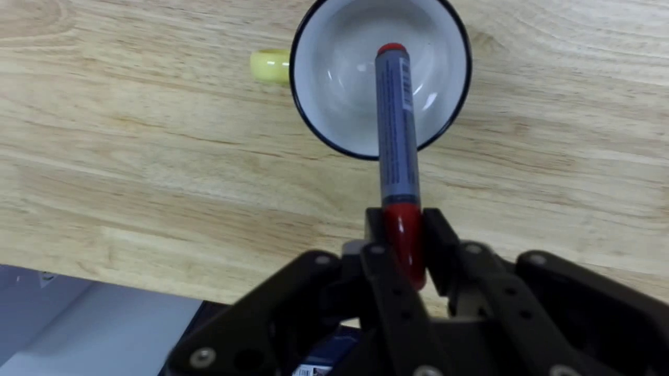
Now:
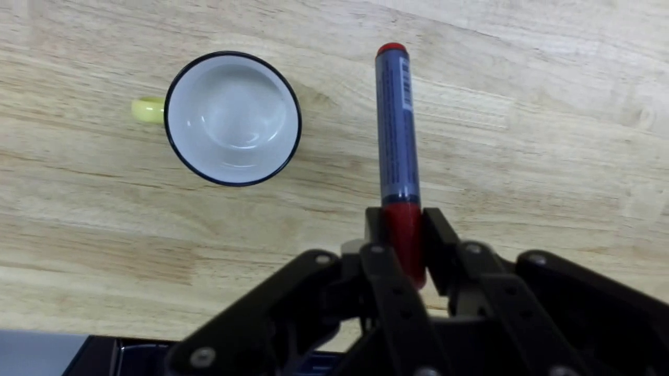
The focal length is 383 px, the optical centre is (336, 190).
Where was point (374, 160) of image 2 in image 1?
[548, 122]
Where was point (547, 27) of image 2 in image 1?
out of view
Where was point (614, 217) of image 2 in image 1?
out of view
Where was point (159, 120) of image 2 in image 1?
[280, 77]
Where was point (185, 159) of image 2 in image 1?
[314, 128]
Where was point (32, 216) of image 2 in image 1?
[158, 184]
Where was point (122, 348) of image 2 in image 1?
hidden
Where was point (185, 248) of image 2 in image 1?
[307, 223]
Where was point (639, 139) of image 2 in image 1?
out of view
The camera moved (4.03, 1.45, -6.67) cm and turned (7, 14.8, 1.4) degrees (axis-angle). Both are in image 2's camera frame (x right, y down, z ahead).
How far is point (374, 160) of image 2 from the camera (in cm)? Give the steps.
Match in image 1: (548, 122)
Lens distortion: small
Corrected for the turn = (548, 122) rotated by (-7, -14.8, -1.4) degrees = (430, 170)
Parallax in x = 430 − 374 = 56 px
Pixels from centre = 430 − 336 = 94 px
Depth = (focal length × move right − pixels from centre × move ahead) / parallax = (383 × 4.03 − 94 × (-6.67)) / 56 = (1543.49 − (-626.98)) / 56 = 2170.47 / 56 = 38.8 cm
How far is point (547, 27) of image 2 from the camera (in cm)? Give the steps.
Match in image 1: out of view, so can't triangulate
Depth by eye ≈ 37.5 cm
